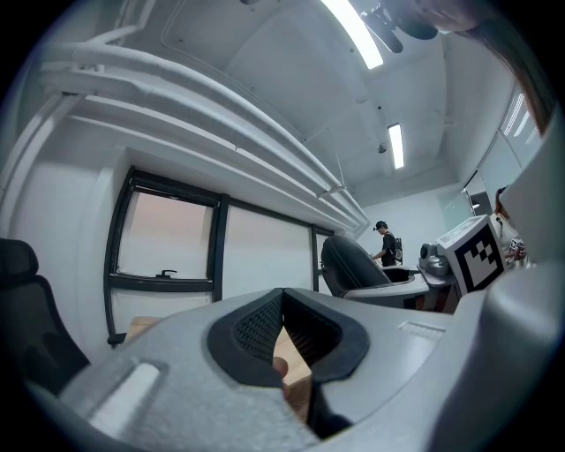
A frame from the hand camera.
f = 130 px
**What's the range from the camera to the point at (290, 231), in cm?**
208cm

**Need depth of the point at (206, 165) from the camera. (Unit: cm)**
98cm

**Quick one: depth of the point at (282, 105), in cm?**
165cm

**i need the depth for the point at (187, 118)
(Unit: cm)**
63cm

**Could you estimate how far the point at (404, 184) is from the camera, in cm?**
289cm

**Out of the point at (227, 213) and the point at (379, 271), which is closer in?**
the point at (379, 271)

